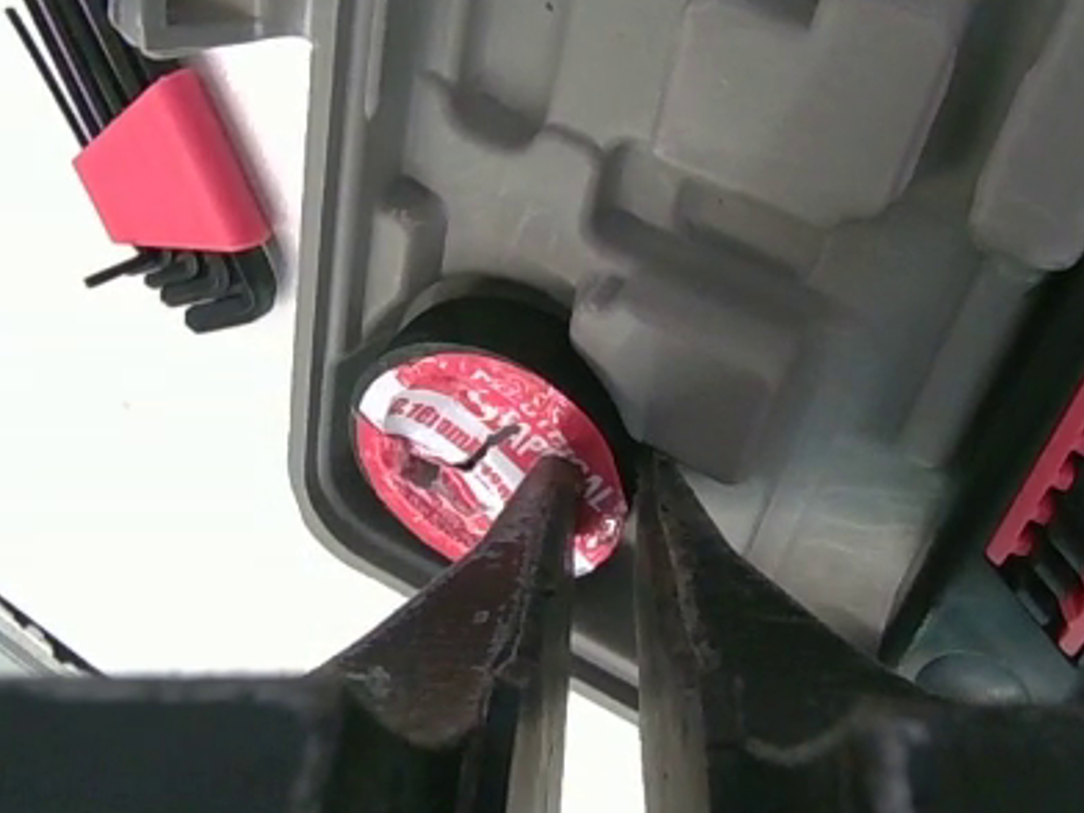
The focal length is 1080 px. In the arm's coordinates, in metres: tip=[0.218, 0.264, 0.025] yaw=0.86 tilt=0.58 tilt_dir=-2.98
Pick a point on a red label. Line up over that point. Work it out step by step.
Red label: pixel (452, 427)
Going straight down, the gripper lands at: (603, 477)
Offset right in the picture ≈ -0.020 m
Offset up in the picture ≈ 0.006 m
Picture right, in the arm's axes = (cos(yaw), sin(yaw)) = (cos(0.86), sin(0.86)) = (0.652, 0.758)
Picture up, in the arm's axes = (-sin(yaw), cos(yaw)) = (-0.758, 0.652)
Move = offset right × picture right + offset up × picture up = -0.020 × (0.652, 0.758) + 0.006 × (-0.758, 0.652) = (-0.018, -0.011) m
Goal = tip + move = (0.218, 0.264) + (-0.018, -0.011) = (0.200, 0.253) m
Distance to move = √((-0.018)² + (-0.011)²) = 0.021 m
Lined up already (within 0.02 m)? 0.021 ≥ 0.02, so no
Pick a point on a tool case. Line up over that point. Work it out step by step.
Tool case: pixel (960, 92)
Going straight down, the gripper lands at: (603, 477)
Offset right in the picture ≈ 0.038 m
Offset up in the picture ≈ 0.058 m
Picture right, in the arm's axes = (cos(yaw), sin(yaw)) = (cos(0.86), sin(0.86)) = (0.652, 0.758)
Picture up, in the arm's axes = (-sin(yaw), cos(yaw)) = (-0.758, 0.652)
Move = offset right × picture right + offset up × picture up = 0.038 × (0.652, 0.758) + 0.058 × (-0.758, 0.652) = (-0.019, 0.067) m
Goal = tip + move = (0.218, 0.264) + (-0.019, 0.067) = (0.199, 0.331) m
Distance to move = √((-0.019)² + 0.067²) = 0.070 m
Lined up already (within 0.02 m)? 0.070 ≥ 0.02, so no
